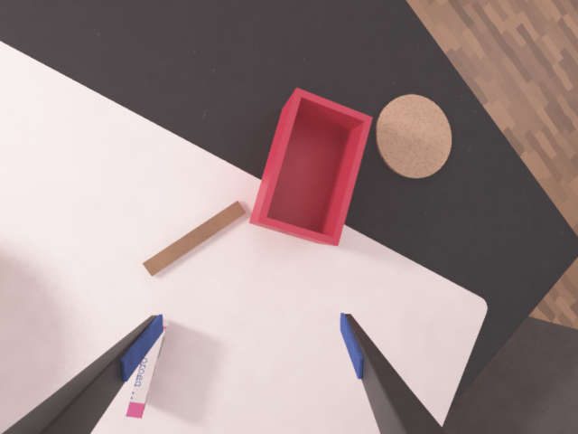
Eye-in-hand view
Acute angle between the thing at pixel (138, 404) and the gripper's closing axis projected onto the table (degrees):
76°
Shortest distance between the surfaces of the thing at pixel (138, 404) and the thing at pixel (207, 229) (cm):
4.1 cm
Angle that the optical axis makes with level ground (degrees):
76°
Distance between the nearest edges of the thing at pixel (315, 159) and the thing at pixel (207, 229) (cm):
0.6 cm
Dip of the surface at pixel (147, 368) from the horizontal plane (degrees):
0°
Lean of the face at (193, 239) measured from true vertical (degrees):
90°
